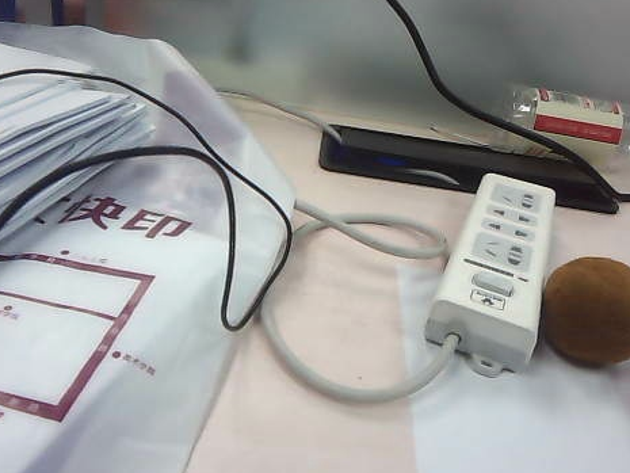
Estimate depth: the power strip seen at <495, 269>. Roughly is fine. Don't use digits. thirty-seven centimetres
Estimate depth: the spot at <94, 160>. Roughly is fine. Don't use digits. thirty-six centimetres
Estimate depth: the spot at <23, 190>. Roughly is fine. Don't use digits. thirty-two centimetres
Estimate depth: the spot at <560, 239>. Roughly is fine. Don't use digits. forty-nine centimetres
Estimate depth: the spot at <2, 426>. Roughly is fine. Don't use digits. twenty-three centimetres
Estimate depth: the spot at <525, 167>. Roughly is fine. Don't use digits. fifty-eight centimetres
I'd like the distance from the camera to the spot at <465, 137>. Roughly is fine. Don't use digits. sixty-five centimetres
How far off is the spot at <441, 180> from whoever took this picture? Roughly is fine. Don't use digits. fifty-five centimetres
